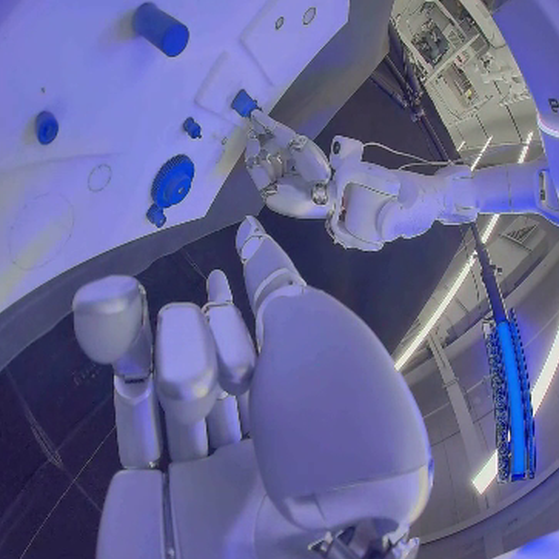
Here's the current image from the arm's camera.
Can you tell how far the spot at (216, 190) is from the camera?
Approximately 371 millimetres

Has the spot at (184, 187) got more than 150 millimetres of space between it and the camera?
Yes

Estimate the camera's range to the spot at (133, 220).
Approximately 218 millimetres

Is the spot at (435, 416) at less than 3000 millimetres from the camera?
Yes

What distance separates the spot at (431, 365) from the camera?
Approximately 2221 millimetres

Could you check if the spot at (116, 236) is closer to the camera than 300 millimetres?
Yes

How long would a straight line from the spot at (216, 190) to the spot at (316, 254) be?
Approximately 602 millimetres

How far is the spot at (316, 254) from where the picture was taken?
Approximately 902 millimetres

